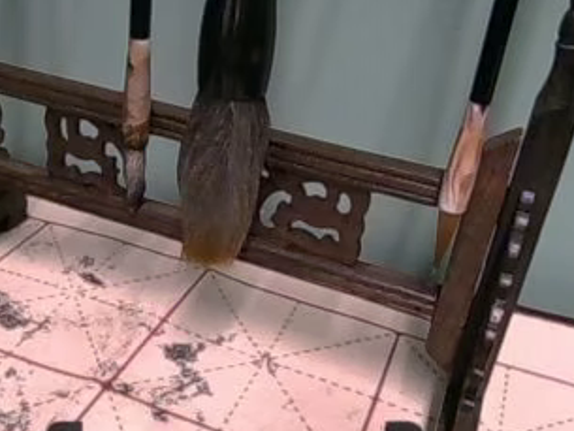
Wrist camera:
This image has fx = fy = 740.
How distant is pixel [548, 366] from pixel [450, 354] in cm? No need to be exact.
It comes to 9cm.
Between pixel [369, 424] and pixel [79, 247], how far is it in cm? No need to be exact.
It comes to 17cm.
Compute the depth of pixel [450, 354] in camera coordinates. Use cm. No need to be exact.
Depth: 27cm.
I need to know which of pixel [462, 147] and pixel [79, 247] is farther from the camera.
It would be pixel [79, 247].
